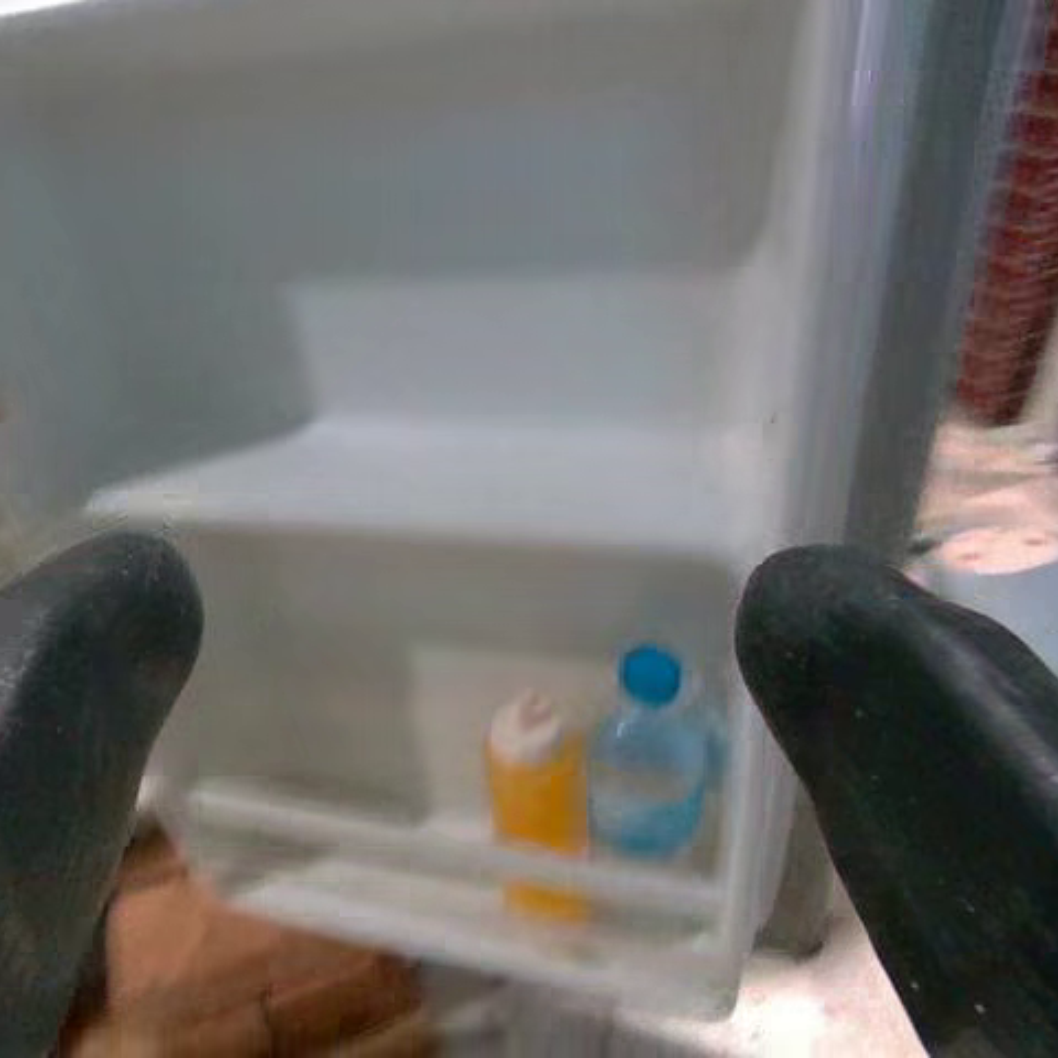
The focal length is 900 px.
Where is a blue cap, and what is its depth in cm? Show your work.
Pixel: (646, 673)
Endpoints: (618, 675), (679, 675)
Size in pixels = 679 - 618 = 61 px
Actual size ≈ 2.8 cm
Distance from the camera = focal length × actual size / size in pixels = 900 × 2.8 / 61 = 41.3 cm
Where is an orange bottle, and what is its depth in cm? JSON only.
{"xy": [534, 754], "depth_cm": 47.1}
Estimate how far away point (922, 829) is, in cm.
7.2
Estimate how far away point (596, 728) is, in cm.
45.7
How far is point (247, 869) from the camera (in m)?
0.571
